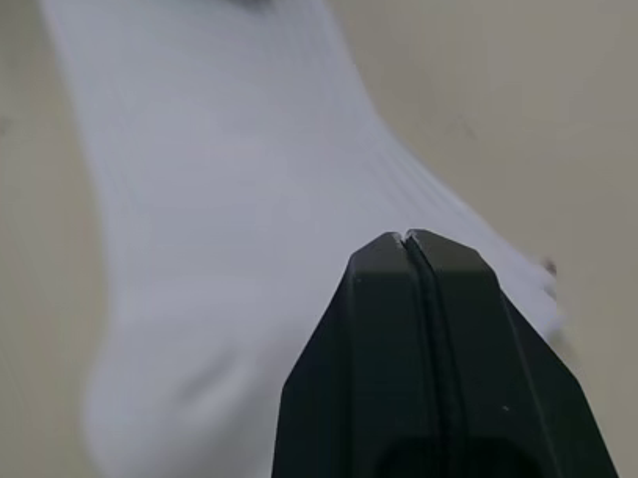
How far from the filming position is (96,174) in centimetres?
16.0

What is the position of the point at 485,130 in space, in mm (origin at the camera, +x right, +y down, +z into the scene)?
(47, -30, 168)

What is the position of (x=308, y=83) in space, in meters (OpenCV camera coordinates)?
(-0.003, -0.044, 0.173)

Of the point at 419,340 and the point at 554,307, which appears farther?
the point at 554,307

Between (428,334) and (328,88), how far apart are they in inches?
4.65

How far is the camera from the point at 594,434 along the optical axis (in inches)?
2.41

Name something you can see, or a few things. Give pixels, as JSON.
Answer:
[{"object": "sock", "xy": [232, 223]}]

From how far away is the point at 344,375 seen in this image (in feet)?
0.213

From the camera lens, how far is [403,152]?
16.2 centimetres

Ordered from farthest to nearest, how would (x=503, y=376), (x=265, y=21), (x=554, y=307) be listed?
(x=265, y=21) → (x=554, y=307) → (x=503, y=376)

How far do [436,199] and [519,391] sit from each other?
0.316ft

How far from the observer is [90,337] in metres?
0.142

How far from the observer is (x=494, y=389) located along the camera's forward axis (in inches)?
2.44

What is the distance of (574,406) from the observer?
0.208 feet

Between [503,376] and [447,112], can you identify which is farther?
[447,112]

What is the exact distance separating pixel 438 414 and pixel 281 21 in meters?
0.150

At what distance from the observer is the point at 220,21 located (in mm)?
182

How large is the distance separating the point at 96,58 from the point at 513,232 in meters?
0.126
